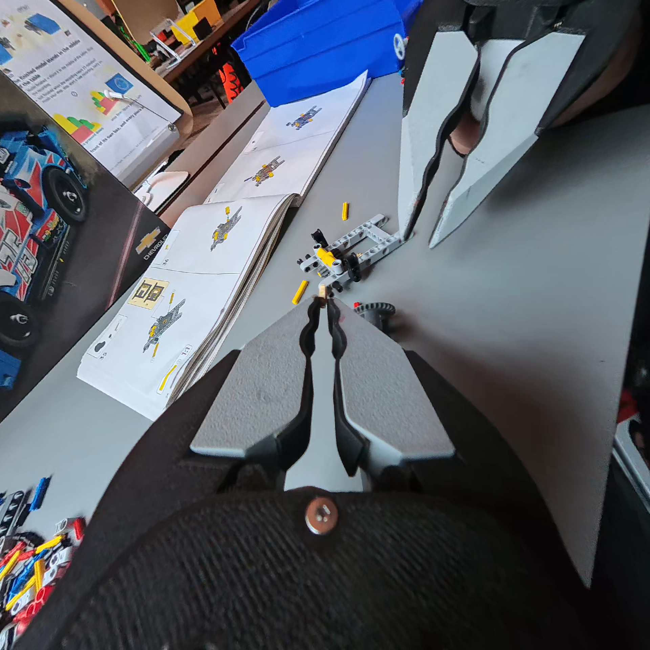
Question: Depth of the blue bin at (316, 52) from the viewer? No need to be exact.
Answer: 411 millimetres

Question: What's the 3D distance point (366, 315) to the blue bin at (316, 52)? No need to be exact.
Answer: 471 millimetres

Question: What distance separates point (366, 315) from the camera? No need to be exact.
Answer: 170 millimetres

Question: Depth reading at point (426, 39)? No need to be exact.
Answer: 143 millimetres

Question: closest to cam between point (249, 48) and point (546, 253)?
Answer: point (546, 253)

Question: how much behind point (0, 594) is point (36, 248)
No need to be exact.
Answer: 110 millimetres

